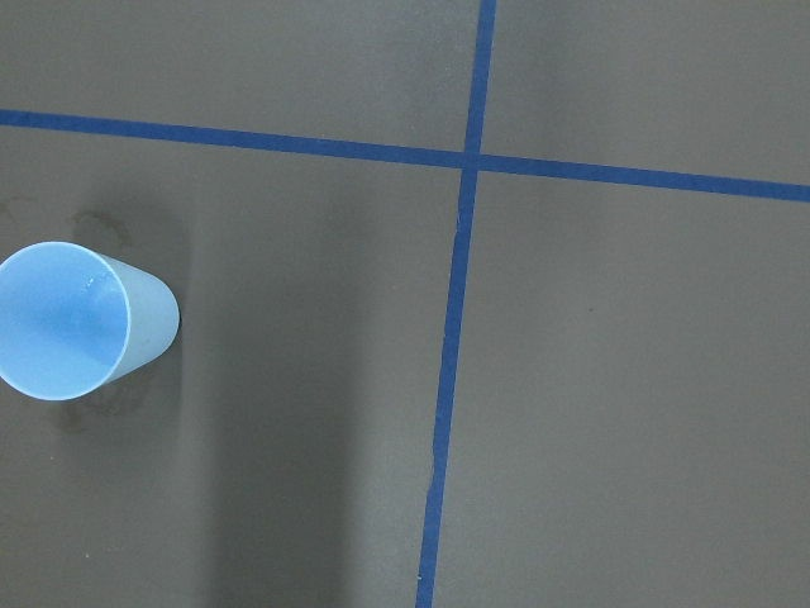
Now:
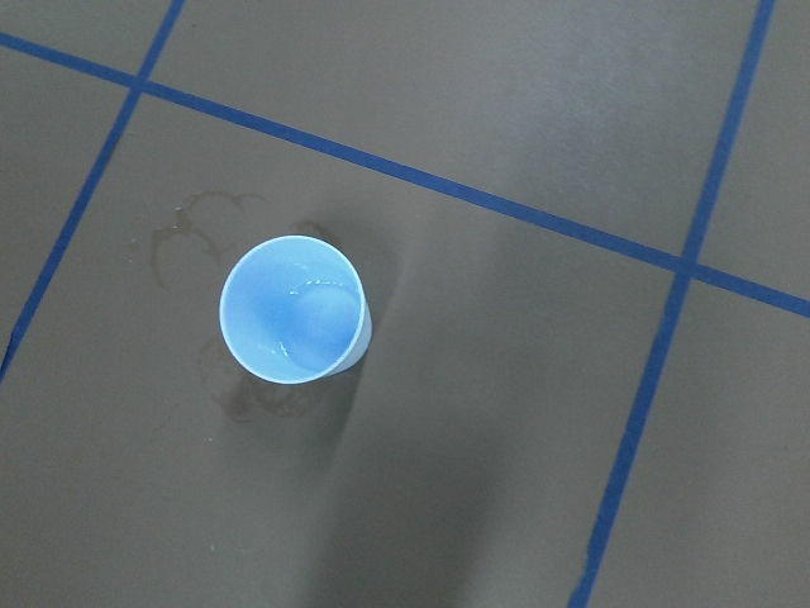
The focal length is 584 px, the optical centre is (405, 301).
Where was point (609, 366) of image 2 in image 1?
[419, 278]
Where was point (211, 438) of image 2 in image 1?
[53, 455]
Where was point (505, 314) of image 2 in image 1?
[309, 254]
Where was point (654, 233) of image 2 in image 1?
[434, 135]
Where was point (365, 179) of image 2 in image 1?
[131, 149]
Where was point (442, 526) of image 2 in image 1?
[300, 471]
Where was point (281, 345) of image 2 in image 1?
[89, 345]
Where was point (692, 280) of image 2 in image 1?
[479, 172]
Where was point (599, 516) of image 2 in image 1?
[441, 420]
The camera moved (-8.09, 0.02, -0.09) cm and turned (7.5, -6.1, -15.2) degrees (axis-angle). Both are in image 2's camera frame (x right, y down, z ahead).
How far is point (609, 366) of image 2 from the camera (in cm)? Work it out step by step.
In image 1: (419, 278)
Lens distortion: small
Without the rotation = (419, 278) rotated by (-7.5, 6.1, 15.2) degrees = (477, 367)
Shift in x = 477 - 609 = -132 px
Pixels from centre = 477 - 405 = 72 px
Depth = (focal length * move right - pixels from centre * move ahead) / shift = (584 * (-8.09) - 72 * (-0.09)) / (-132) = (-4724.56 - (-6.48)) / (-132) = -4718.08 / (-132) = 35.7 cm
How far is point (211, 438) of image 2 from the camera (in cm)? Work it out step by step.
In image 1: (53, 455)
Lens distortion: small
Without the rotation = (53, 455) rotated by (-7.5, 6.1, 15.2) degrees = (86, 438)
Shift in x = 86 - 211 = -125 px
Pixels from centre = 86 - 405 = -319 px
Depth = (focal length * move right - pixels from centre * move ahead) / shift = (584 * (-8.09) - (-319) * (-0.09)) / (-125) = (-4724.56 - 28.71) / (-125) = -4753.27 / (-125) = 38.0 cm
